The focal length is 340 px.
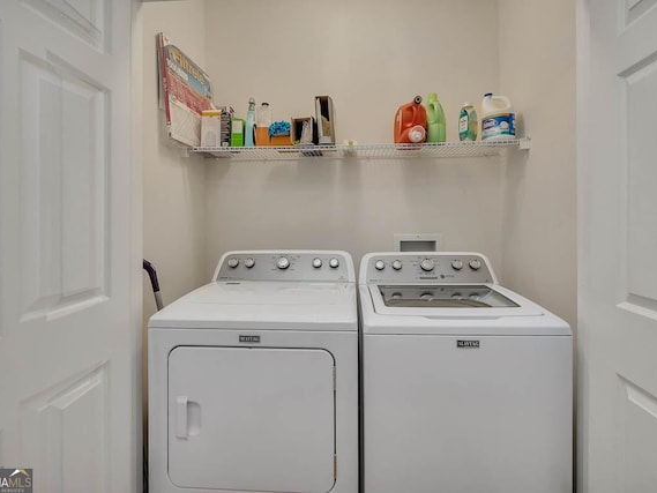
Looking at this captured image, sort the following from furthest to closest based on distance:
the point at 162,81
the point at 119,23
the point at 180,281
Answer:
the point at 180,281
the point at 162,81
the point at 119,23

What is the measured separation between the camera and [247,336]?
3.89ft

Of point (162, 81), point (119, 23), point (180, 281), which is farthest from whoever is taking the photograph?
point (180, 281)

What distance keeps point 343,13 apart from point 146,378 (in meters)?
2.39

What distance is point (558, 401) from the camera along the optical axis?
3.68 feet

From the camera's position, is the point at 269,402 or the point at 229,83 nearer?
the point at 269,402

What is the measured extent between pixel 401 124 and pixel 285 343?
141 centimetres

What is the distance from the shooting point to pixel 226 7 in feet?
7.32

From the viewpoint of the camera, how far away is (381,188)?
86.4 inches

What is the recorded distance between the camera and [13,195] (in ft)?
2.47

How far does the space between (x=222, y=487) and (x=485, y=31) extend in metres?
2.76

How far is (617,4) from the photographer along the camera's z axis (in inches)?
36.7

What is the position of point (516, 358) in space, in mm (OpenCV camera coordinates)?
(631, 375, 1126)

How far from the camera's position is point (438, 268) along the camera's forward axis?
6.00 ft

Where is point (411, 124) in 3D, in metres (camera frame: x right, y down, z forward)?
(0.47, -0.70, 1.91)

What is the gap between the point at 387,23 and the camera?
7.11ft

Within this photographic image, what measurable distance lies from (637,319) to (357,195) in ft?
5.11

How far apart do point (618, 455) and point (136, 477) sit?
5.12 feet

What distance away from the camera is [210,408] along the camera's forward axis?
1191mm

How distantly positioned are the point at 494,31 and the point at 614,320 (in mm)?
1950

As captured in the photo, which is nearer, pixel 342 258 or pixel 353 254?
pixel 342 258

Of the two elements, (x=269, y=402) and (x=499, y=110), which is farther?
(x=499, y=110)

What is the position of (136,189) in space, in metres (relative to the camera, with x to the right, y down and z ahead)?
(-0.68, -0.20, 1.20)
